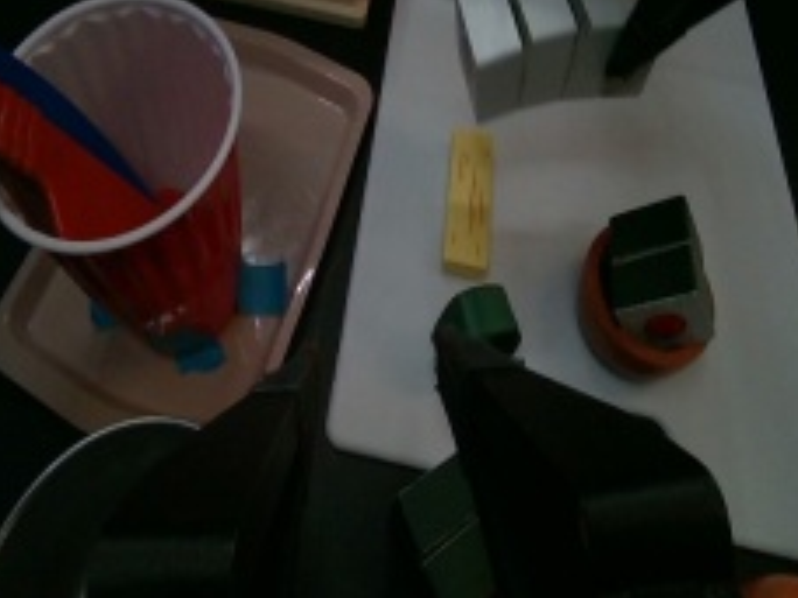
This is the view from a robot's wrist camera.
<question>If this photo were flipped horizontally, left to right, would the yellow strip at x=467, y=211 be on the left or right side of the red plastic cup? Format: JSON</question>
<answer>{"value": "left"}</answer>
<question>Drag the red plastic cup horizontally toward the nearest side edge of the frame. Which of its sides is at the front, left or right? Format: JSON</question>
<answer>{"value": "left"}</answer>
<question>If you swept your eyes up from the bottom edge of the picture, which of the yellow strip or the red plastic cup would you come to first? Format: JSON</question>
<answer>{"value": "the yellow strip"}</answer>
